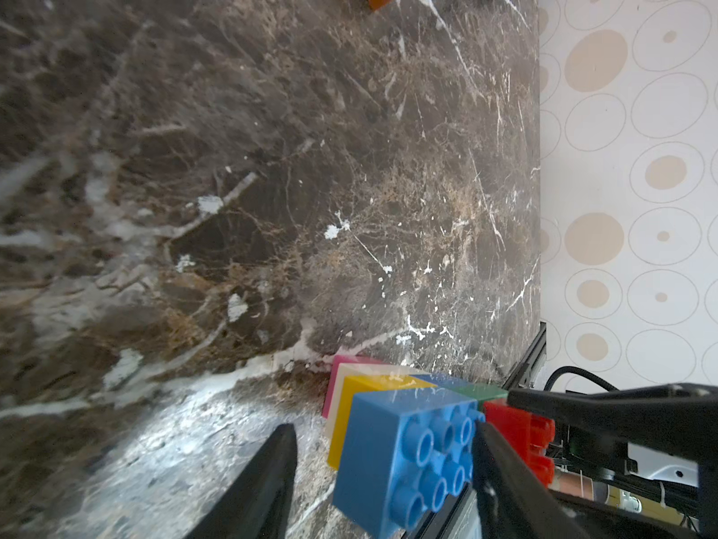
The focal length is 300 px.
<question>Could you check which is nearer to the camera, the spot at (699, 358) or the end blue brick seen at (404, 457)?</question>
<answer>The end blue brick seen at (404, 457).</answer>
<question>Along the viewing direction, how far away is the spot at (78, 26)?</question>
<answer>9.4 centimeters.</answer>
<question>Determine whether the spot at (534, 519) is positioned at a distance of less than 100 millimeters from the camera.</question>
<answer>Yes.</answer>
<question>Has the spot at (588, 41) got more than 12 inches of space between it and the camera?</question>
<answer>Yes.</answer>
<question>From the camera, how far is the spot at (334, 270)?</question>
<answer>17.1 centimeters.</answer>
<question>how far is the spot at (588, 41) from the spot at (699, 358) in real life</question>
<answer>62.5 centimeters.</answer>
